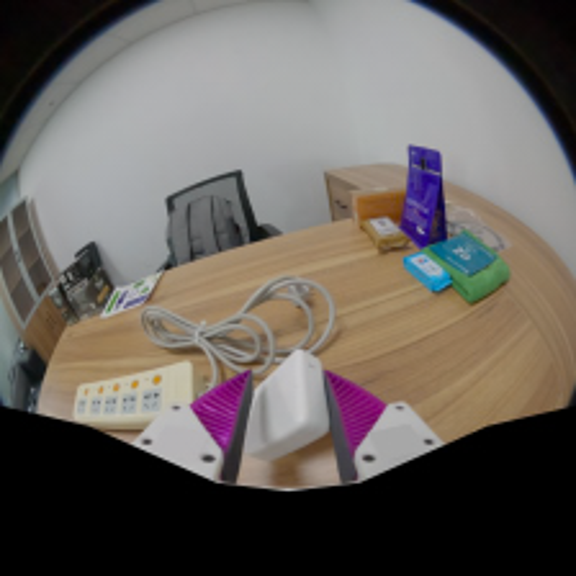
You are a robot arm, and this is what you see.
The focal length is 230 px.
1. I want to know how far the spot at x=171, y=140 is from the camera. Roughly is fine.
Around 114 cm
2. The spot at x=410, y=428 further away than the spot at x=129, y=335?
No
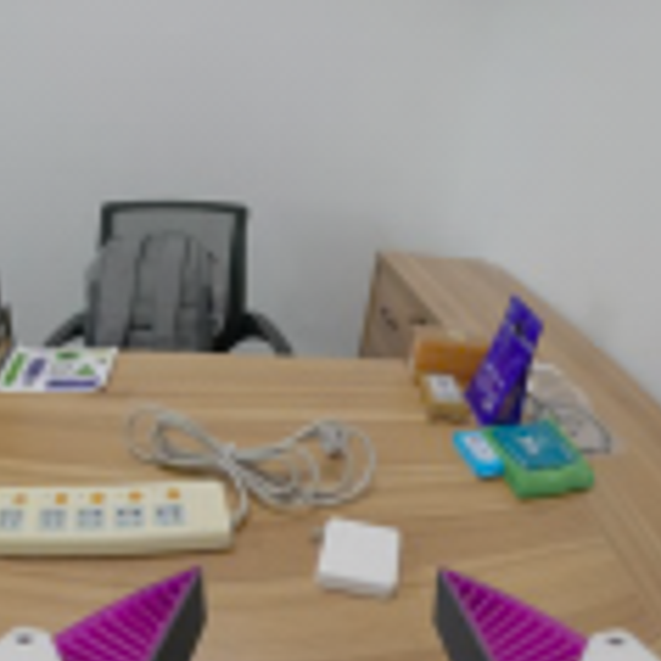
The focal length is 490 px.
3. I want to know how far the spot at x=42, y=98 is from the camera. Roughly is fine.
Around 143 cm
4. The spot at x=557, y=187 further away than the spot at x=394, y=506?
Yes
